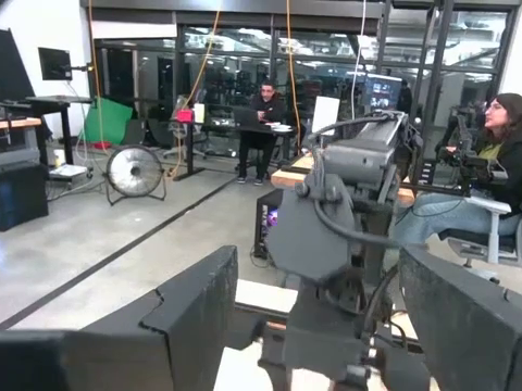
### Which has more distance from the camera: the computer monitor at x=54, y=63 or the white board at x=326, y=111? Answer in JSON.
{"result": "computer monitor"}

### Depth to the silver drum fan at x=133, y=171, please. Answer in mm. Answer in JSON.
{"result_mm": 3674}

